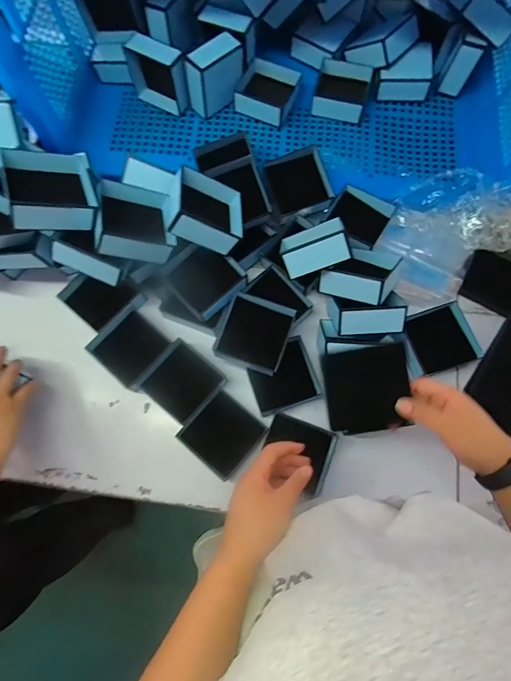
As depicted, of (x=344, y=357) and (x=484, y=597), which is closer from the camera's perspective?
(x=484, y=597)

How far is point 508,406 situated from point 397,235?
1.204 ft

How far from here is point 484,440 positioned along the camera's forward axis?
0.38m

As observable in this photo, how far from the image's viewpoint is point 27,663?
1.25 metres

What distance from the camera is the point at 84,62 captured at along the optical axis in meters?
0.72

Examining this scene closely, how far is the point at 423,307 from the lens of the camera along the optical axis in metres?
0.64

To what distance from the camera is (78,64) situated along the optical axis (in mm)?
711

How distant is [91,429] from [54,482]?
0.304ft

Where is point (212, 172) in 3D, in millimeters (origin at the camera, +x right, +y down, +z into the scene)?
(-79, -306, 687)

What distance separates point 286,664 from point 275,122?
0.78m

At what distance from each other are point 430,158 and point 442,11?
246mm

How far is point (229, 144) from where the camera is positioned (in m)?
0.67

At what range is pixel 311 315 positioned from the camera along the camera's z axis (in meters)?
0.63

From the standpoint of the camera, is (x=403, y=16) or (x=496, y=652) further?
(x=403, y=16)

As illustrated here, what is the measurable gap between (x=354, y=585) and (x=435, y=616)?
46 mm

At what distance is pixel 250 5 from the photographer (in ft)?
2.14

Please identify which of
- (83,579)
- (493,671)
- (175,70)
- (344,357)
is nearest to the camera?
(493,671)

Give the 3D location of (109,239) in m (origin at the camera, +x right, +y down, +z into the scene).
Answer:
(-0.192, -0.133, 0.497)

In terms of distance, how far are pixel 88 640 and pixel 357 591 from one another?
1632 millimetres

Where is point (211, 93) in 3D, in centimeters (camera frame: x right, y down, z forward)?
(-7.9, -44.3, 67.7)

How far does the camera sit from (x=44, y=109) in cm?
61.1

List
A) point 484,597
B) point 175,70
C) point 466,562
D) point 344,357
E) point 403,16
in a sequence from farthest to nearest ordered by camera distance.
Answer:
point 403,16 → point 175,70 → point 344,357 → point 466,562 → point 484,597

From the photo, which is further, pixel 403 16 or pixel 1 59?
pixel 403 16
